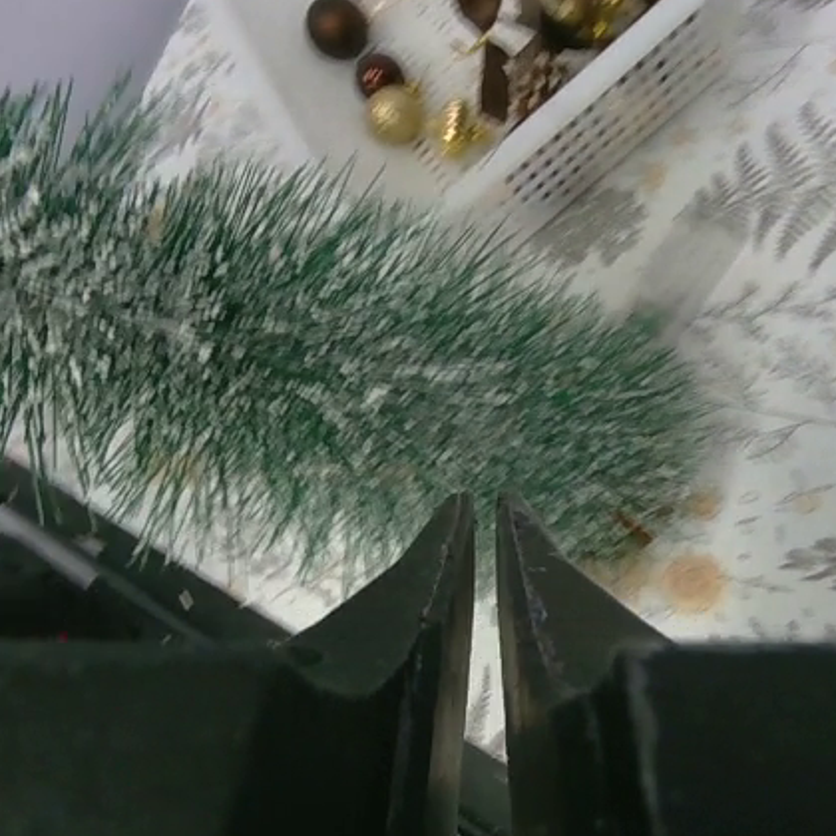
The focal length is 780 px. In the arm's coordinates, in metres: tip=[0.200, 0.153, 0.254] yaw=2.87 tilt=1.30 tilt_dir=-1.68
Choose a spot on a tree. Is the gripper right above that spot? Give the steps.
Tree: at (283, 365)
Going straight down, the gripper lands at: (758, 636)
Gap right in the image: about -0.049 m
Gap up in the image: about 0.040 m
Image right, in the arm's axes = (cos(yaw), sin(yaw)) = (cos(2.87), sin(2.87)) = (-0.963, 0.268)
Image up, in the arm's axes = (-sin(yaw), cos(yaw)) = (-0.268, -0.963)
Move = gap right * image right + gap up * image up = -0.049 * (-0.963, 0.268) + 0.040 * (-0.268, -0.963) = (0.036, -0.052) m
New position = tip + move = (0.200, 0.153) + (0.036, -0.052) = (0.236, 0.101) m
Length of the move = sqrt(0.036^2 + (-0.052)^2) = 0.063 m
Lined up (within 0.02 m)? 0.063 >= 0.02, so no
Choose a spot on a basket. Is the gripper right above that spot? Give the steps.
Basket: at (602, 146)
Going straight down, the gripper lands at: (758, 636)
Gap right in the image: about -0.039 m
Gap up in the image: about 0.257 m
Image right, in the arm's axes = (cos(yaw), sin(yaw)) = (cos(2.87), sin(2.87)) = (-0.963, 0.268)
Image up, in the arm's axes = (-sin(yaw), cos(yaw)) = (-0.268, -0.963)
Move = gap right * image right + gap up * image up = -0.039 * (-0.963, 0.268) + 0.257 * (-0.268, -0.963) = (-0.031, -0.258) m
New position = tip + move = (0.200, 0.153) + (-0.031, -0.258) = (0.169, -0.105) m
Length of the move = sqrt((-0.031)^2 + (-0.258)^2) = 0.260 m
Lined up (within 0.02 m)? 0.260 >= 0.02, so no
